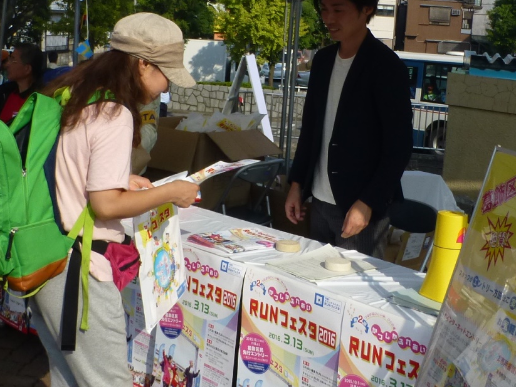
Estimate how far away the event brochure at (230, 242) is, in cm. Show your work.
Edges: (185, 240), (274, 240)
True span ≈ 32.8 cm
Span in pixels = 274 - 185 = 89 px
Focal length ≈ 890 px
Depth = focal length × true span / span in pixels = 890 × 32.8 / 89 = 328.0 cm
